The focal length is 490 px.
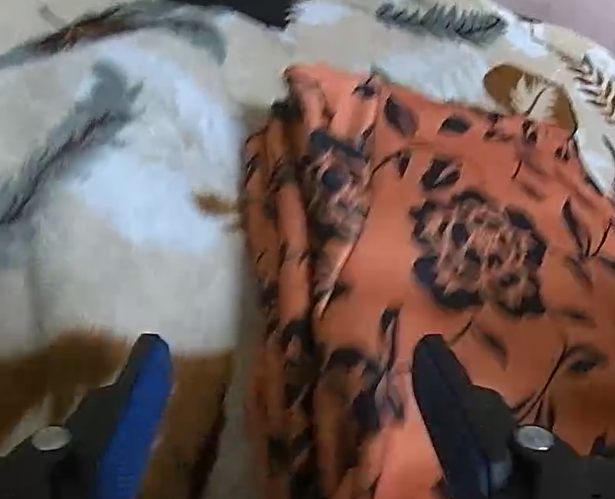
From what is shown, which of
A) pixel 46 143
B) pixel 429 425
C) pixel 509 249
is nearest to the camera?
pixel 429 425

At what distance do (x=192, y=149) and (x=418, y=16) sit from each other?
1.185 ft

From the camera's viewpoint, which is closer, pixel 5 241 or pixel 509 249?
pixel 5 241

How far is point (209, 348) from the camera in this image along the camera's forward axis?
194 millimetres

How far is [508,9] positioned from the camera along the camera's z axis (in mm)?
560

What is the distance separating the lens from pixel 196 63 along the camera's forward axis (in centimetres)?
26.3

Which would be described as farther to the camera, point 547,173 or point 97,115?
point 547,173

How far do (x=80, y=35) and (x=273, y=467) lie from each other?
0.288 m

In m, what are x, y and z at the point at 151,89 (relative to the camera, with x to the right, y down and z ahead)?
(-0.077, -0.079, 0.222)

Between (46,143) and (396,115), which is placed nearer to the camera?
(46,143)

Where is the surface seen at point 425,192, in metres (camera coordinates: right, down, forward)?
(0.055, -0.026, 0.221)

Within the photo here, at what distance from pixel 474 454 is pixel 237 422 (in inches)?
4.87

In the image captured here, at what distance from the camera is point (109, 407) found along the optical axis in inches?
3.35

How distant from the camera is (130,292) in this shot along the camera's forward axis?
0.180m

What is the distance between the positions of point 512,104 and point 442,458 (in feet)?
1.424

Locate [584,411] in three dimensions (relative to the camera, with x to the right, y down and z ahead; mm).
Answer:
(123, 73, 183)

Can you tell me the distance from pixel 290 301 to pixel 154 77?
5.28 inches

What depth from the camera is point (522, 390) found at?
0.586 ft

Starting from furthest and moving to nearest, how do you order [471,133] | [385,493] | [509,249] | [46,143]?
[471,133], [509,249], [46,143], [385,493]

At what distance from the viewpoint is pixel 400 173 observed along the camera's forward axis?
22.3 centimetres

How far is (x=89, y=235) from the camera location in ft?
0.587

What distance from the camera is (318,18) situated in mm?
397
